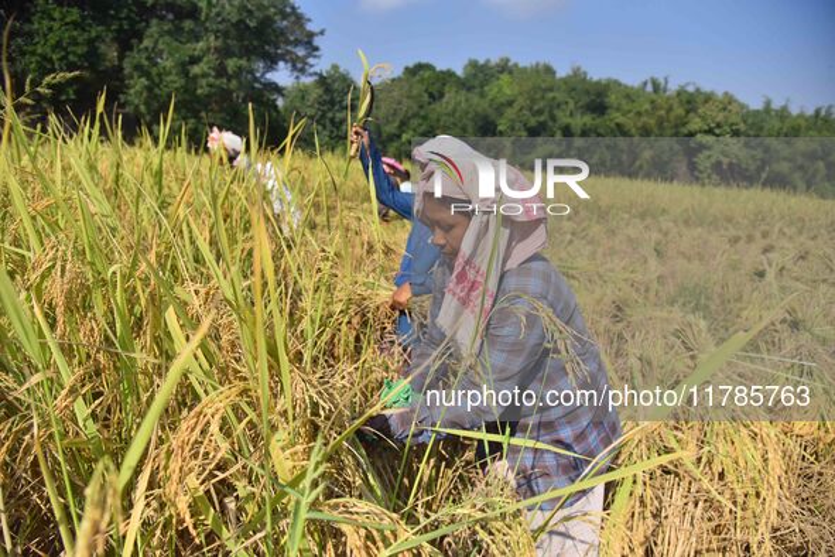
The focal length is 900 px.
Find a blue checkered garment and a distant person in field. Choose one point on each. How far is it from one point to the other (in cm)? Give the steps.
Blue checkered garment: pixel (530, 371), depth ≈ 222.6 cm
Distant person in field: pixel (417, 236), depth ≈ 301.8 cm
Offset across the image ≈ 46.2 cm
Depth offset = 301.8 - 222.6 = 79.2 cm
Straight-line distance = sqrt(offset across the image^2 + depth offset^2) = sqrt(46.2^2 + 79.2^2) = 91.7 cm
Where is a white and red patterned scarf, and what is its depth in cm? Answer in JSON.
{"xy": [478, 238], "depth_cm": 213.3}
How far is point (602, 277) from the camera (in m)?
2.982
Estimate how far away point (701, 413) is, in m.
2.790
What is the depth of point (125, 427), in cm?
181.0
